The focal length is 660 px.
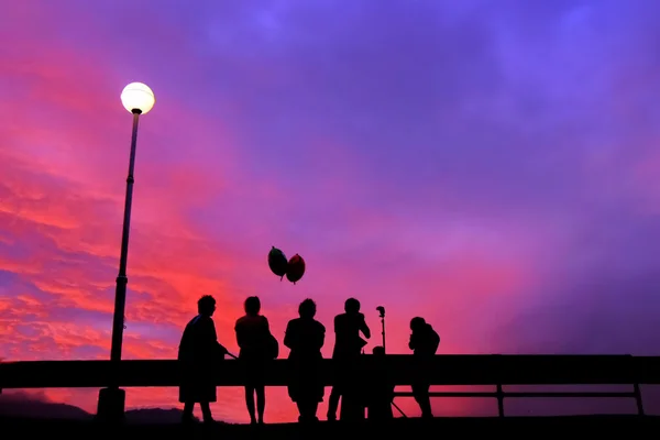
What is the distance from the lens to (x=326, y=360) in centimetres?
1119

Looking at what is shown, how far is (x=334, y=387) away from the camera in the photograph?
1047 centimetres

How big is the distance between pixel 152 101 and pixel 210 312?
452cm

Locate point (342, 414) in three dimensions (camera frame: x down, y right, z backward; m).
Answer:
(3.11, 0.20, -10.61)

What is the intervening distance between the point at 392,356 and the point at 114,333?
15.0 feet

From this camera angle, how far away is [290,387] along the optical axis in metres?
10.2

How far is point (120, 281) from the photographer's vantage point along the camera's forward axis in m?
11.0

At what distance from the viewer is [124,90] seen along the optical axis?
11.9 m

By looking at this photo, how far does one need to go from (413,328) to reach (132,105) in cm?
638

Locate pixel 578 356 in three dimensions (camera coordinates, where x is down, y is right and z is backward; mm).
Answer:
(2412, 4369, -11648)

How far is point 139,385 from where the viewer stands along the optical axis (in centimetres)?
1088

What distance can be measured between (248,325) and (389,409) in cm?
285

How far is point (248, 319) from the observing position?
394 inches

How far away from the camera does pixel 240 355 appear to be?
10.0 metres

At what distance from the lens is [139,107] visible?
39.2ft

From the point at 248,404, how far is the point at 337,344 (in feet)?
5.40

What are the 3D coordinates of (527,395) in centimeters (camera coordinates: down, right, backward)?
(311, 350, -1173)
